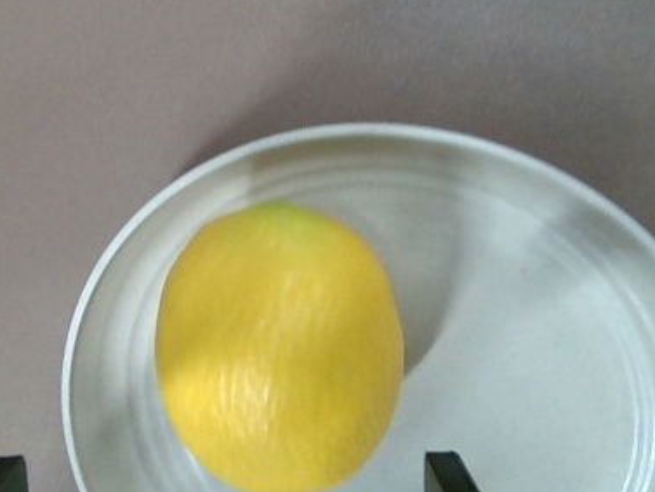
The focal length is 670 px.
Comparing the lemon @ [278, 346] with the plate @ [565, 374], the nearer to the camera is the lemon.
Going straight from the plate @ [565, 374] to the lemon @ [278, 346] covers 0.09m.
The camera is separated from the point at [450, 181] by 0.19m.
